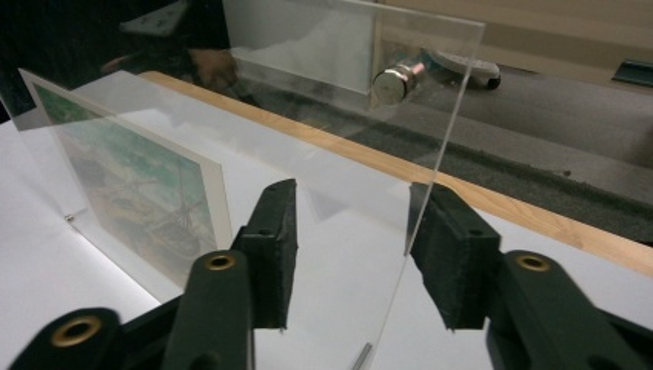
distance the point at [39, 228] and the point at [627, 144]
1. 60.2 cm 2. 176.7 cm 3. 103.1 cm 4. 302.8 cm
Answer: 2.
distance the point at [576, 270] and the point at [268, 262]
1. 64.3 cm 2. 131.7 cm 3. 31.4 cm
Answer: 3.
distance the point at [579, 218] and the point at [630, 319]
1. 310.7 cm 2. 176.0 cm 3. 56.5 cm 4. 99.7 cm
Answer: 4.
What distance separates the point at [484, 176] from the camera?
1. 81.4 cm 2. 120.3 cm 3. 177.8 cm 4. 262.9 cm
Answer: 2.
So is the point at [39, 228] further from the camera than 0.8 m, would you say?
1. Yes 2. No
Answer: 2.
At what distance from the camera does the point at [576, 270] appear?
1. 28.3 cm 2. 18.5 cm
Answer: 1.
